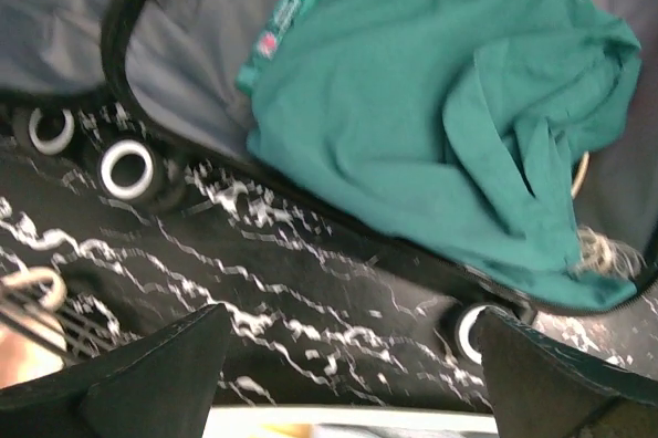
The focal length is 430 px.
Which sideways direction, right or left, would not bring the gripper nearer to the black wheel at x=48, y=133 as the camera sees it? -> right
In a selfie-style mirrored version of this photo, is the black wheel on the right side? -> yes
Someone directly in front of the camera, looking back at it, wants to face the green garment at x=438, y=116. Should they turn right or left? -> left
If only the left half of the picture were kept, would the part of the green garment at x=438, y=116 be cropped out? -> yes
